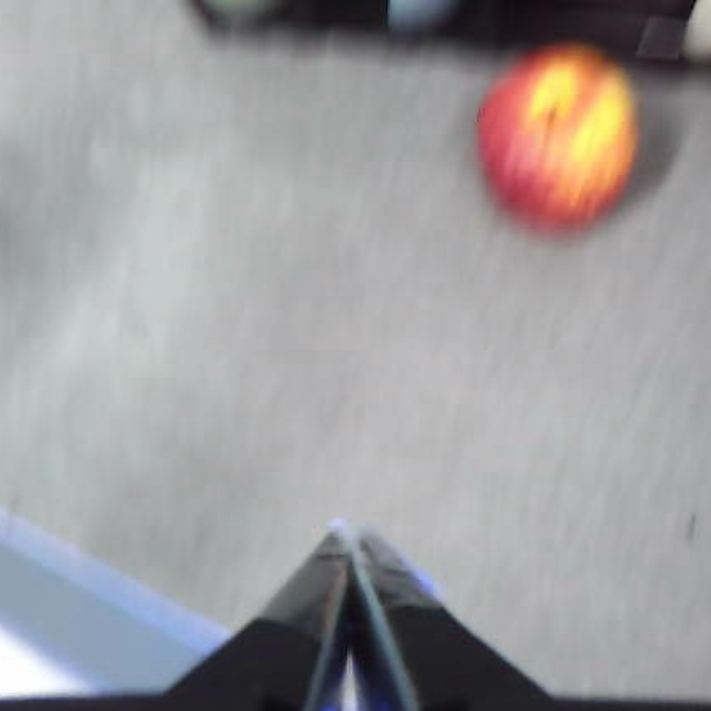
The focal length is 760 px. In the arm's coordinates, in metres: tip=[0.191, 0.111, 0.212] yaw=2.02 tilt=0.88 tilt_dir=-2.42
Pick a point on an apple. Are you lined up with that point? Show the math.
Apple: pixel (560, 137)
Going straight down, the gripper lands at: (503, 684)
Offset right in the picture ≈ 0.051 m
Offset up in the picture ≈ 0.213 m
Picture right, in the arm's axes = (cos(yaw), sin(yaw)) = (cos(2.02), sin(2.02)) = (-0.434, 0.901)
Picture up, in the arm's axes = (-sin(yaw), cos(yaw)) = (-0.901, -0.434)
Move = offset right · picture right + offset up · picture up = 0.051 · (-0.434, 0.901) + 0.213 · (-0.901, -0.434) = (-0.214, -0.046) m
Target = tip + move = (0.191, 0.111) + (-0.214, -0.046) = (-0.023, 0.065) m
Distance to move = √((-0.214)² + (-0.046)²) = 0.219 m
Lined up (within 0.02 m)? 0.219 ≥ 0.02, so no
